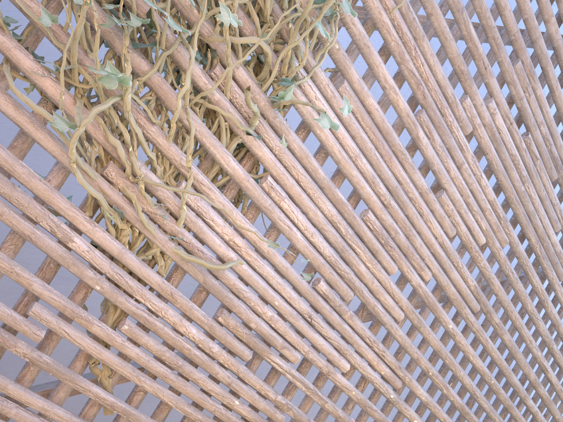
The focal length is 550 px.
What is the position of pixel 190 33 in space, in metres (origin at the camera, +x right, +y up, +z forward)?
(-0.18, 0.32, 1.31)

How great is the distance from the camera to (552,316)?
218cm

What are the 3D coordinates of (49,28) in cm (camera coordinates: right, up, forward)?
(-41, 29, 115)

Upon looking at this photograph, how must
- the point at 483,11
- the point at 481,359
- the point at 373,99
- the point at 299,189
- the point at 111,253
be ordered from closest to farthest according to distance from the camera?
the point at 111,253, the point at 299,189, the point at 373,99, the point at 483,11, the point at 481,359

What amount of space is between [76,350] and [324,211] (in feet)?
5.04

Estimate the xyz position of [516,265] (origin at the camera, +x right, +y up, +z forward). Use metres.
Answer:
(0.88, -0.20, 2.15)

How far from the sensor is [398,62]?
1.69 meters

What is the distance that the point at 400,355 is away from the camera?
69.6 inches

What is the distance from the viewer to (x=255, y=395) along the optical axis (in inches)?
53.8

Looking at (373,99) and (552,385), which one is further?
(552,385)

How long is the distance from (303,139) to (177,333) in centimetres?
60

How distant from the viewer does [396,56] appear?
168cm

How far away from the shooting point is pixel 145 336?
1.21 m

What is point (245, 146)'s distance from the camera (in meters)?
1.43

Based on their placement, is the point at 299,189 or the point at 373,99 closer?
the point at 299,189

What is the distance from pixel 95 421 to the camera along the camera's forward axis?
8.14 feet

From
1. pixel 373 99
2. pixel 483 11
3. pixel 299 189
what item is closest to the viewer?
pixel 299 189

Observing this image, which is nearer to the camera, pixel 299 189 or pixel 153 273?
pixel 153 273

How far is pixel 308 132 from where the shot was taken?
157cm

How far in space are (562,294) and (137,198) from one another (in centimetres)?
174

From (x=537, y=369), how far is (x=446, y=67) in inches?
73.3

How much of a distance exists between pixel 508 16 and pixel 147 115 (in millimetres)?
1189

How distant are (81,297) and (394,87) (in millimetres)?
970
